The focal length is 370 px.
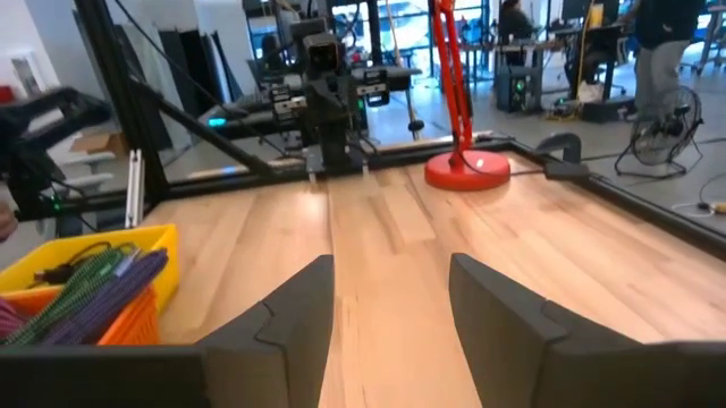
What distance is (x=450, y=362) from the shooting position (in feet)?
0.96

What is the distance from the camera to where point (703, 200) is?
2.21 meters

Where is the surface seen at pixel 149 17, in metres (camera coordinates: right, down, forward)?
(-2.467, -2.220, 4.265)

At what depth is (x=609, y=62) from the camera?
13.347ft

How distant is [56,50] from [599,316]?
6.11m

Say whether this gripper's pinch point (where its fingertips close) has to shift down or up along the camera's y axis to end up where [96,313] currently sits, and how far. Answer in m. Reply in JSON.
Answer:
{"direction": "down", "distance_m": 0.068}

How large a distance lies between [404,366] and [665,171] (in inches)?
127.41

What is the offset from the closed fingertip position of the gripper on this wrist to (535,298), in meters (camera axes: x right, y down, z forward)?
(0.026, 0.001, -0.033)

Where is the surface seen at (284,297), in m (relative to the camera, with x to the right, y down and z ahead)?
(-0.015, 0.018, 0.074)

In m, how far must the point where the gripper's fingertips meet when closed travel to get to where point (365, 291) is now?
0.29

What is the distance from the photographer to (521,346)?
0.224ft

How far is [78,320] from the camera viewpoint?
0.29m

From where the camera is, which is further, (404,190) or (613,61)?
(613,61)

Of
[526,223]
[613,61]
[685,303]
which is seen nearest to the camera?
[685,303]

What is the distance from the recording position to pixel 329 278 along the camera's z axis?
3.52 inches

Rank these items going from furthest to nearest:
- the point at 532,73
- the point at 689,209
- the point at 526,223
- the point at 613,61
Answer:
the point at 532,73, the point at 613,61, the point at 689,209, the point at 526,223

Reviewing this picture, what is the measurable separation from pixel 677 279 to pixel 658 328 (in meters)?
0.08

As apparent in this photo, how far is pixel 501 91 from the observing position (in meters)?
4.89

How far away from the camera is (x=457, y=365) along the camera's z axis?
0.29 m

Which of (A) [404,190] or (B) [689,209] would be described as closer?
(A) [404,190]

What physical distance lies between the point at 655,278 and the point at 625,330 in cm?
9.2

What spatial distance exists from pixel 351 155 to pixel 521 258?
43.6 centimetres

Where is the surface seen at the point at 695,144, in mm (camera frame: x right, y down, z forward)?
(2798, -520, 3029)

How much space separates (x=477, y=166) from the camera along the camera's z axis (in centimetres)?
62.7

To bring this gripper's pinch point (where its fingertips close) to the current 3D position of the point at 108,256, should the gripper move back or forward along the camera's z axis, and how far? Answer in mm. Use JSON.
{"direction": "forward", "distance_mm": 218}

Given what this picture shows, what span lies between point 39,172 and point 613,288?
0.95 metres
